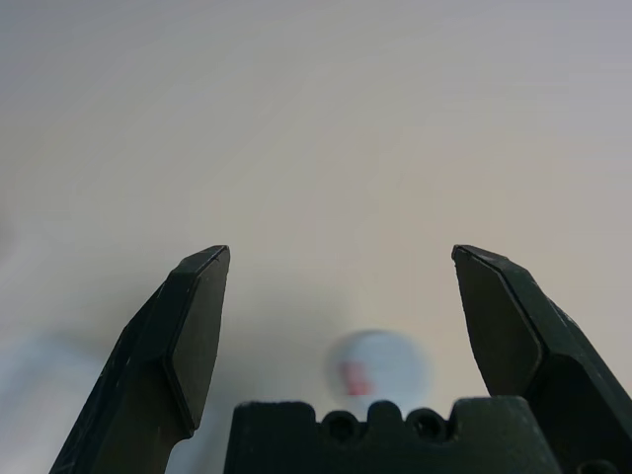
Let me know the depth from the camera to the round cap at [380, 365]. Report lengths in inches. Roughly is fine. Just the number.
8
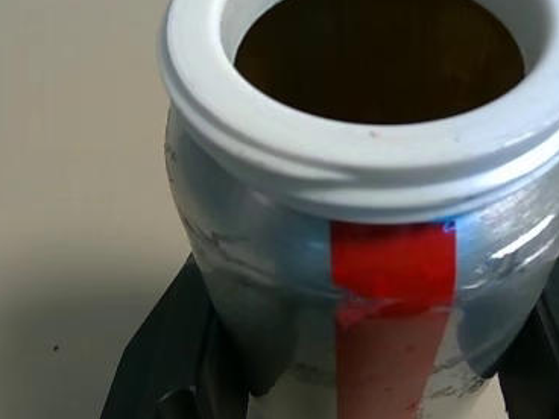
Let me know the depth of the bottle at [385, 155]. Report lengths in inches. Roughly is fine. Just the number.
2
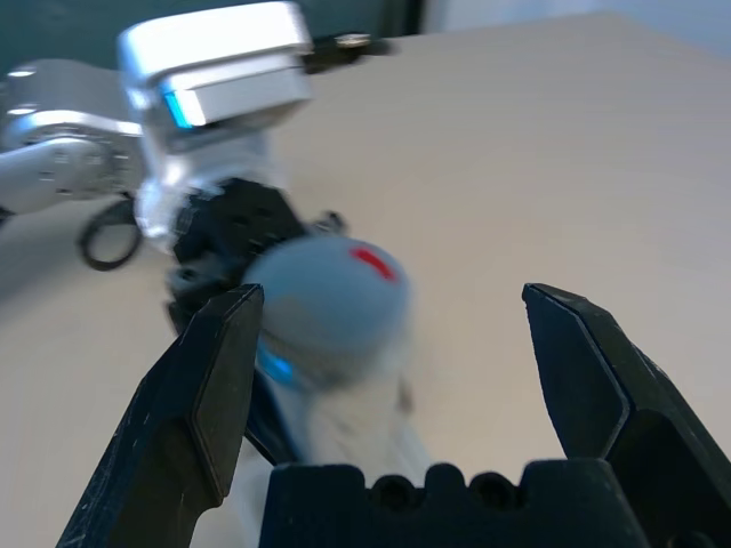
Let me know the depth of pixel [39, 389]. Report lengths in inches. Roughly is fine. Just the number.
12
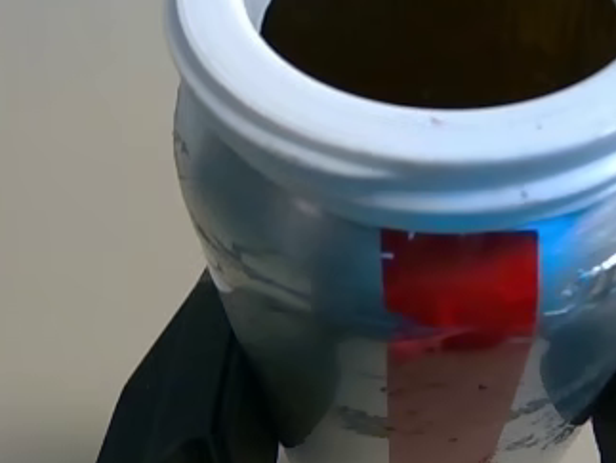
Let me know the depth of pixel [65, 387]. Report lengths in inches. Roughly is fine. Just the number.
8
